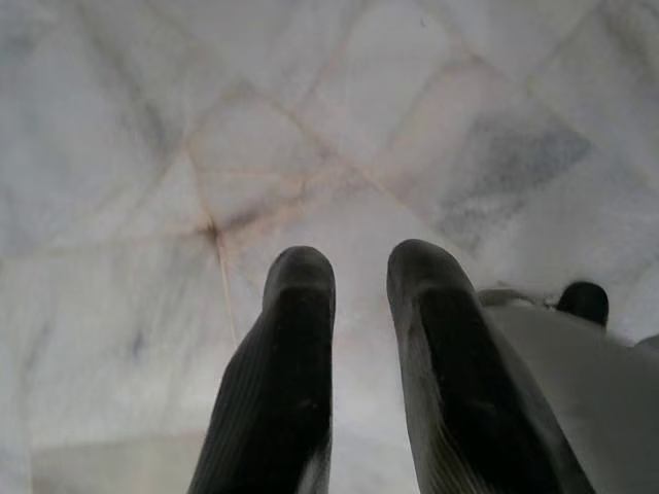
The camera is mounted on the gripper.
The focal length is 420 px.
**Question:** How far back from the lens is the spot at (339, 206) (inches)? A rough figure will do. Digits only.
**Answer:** 26

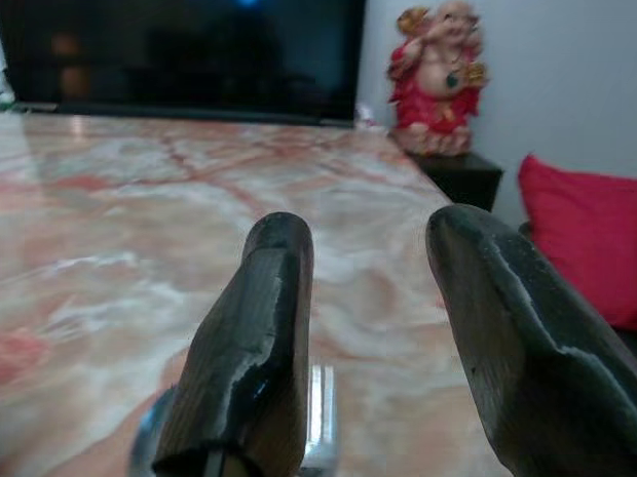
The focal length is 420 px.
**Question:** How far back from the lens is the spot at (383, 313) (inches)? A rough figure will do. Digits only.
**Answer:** 11

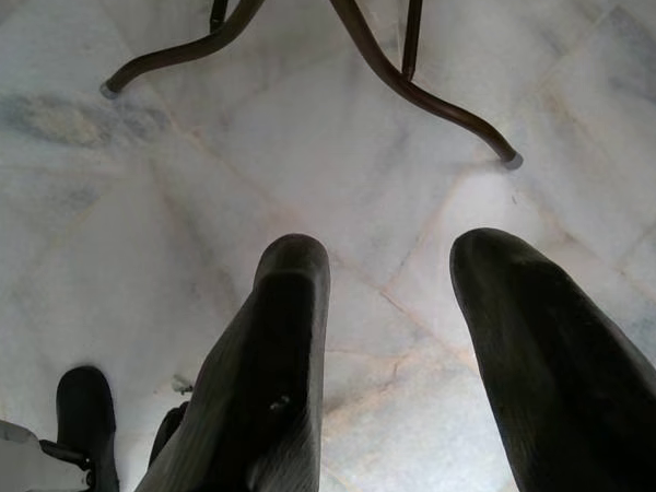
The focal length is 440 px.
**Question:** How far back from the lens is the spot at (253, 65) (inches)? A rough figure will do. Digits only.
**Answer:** 27

